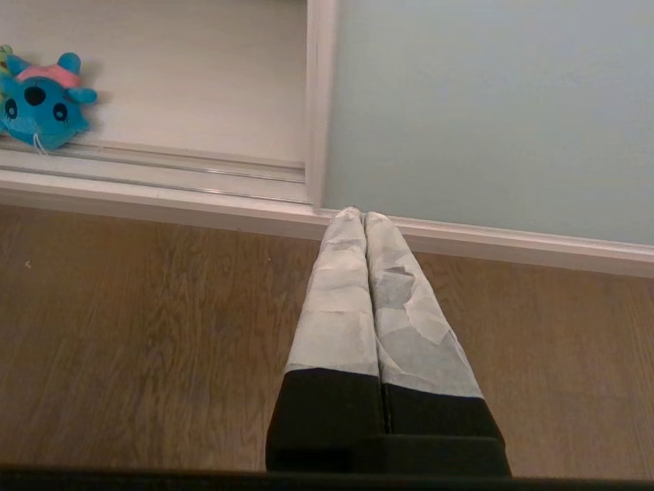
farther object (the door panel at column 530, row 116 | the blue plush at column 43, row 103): the blue plush
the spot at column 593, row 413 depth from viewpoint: 723 mm
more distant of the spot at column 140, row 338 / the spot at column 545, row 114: the spot at column 140, row 338
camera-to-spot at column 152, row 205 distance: 758 mm
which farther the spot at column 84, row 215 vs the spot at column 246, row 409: the spot at column 84, row 215
